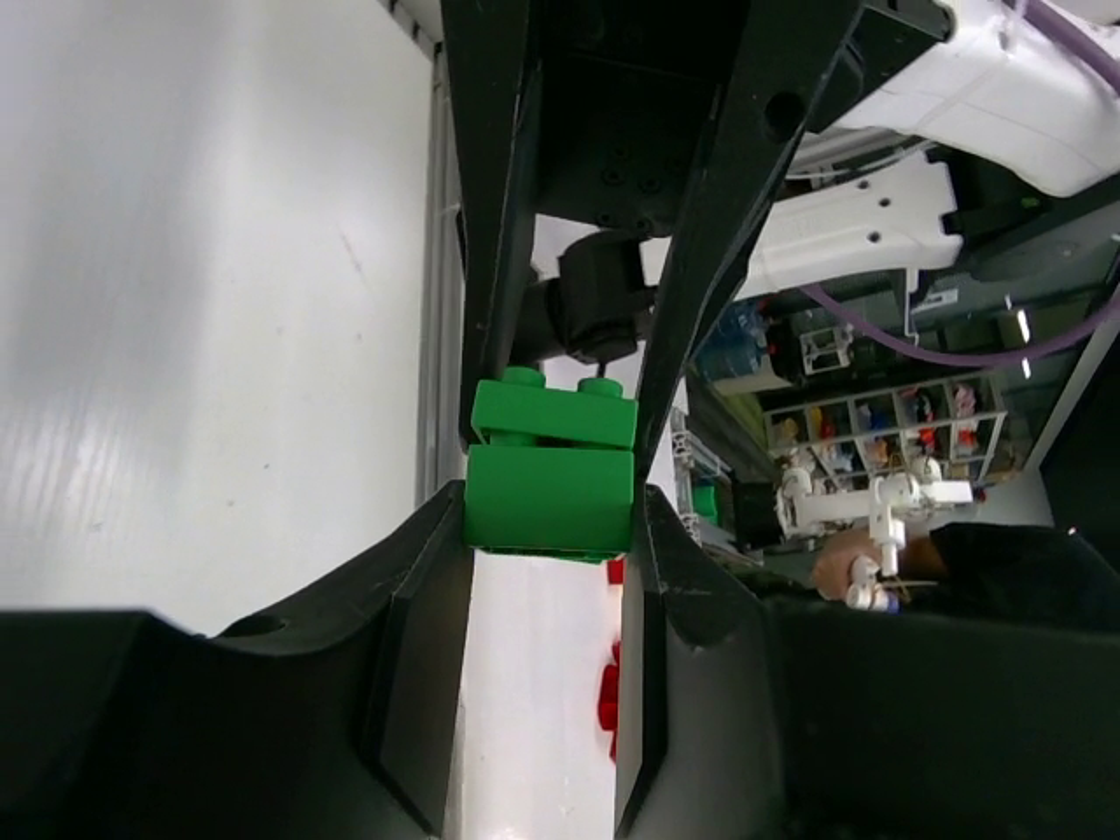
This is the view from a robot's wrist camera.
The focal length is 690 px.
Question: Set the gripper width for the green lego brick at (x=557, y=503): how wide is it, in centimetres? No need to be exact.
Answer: 2

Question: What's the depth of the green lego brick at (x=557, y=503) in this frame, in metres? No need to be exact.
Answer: 0.13

